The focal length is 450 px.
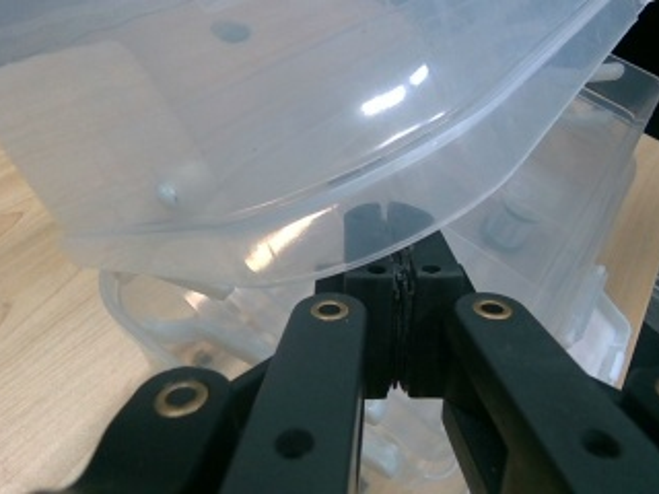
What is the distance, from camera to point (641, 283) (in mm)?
374

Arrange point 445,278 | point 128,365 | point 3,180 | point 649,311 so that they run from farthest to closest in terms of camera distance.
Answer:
point 649,311 → point 3,180 → point 128,365 → point 445,278

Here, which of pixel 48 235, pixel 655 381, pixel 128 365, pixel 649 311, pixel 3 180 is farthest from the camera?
pixel 649 311

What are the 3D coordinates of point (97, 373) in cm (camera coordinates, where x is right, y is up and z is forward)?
(-13.8, -7.5, 27.1)

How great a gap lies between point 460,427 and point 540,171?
0.424m

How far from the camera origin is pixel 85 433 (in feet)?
0.825

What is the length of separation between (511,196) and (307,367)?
39.8 centimetres

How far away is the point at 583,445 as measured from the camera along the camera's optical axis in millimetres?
49

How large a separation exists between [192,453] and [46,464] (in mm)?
248

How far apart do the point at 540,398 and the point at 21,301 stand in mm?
326

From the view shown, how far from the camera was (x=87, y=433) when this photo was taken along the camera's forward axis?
0.826ft

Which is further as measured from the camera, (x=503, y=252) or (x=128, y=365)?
(x=503, y=252)

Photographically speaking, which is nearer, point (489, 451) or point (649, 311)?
point (489, 451)

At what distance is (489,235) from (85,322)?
313mm

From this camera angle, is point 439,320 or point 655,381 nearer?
point 655,381

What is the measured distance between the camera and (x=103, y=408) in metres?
0.260

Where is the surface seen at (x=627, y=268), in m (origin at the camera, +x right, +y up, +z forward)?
(0.264, -0.019, 0.382)

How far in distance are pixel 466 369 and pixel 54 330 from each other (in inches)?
11.38

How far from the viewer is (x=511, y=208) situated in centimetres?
40.5

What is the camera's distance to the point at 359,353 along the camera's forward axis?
0.067 metres

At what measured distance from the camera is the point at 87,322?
0.952 feet

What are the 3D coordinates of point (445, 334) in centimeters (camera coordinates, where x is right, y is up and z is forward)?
(2.2, -1.6, 8.2)

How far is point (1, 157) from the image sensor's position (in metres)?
0.363
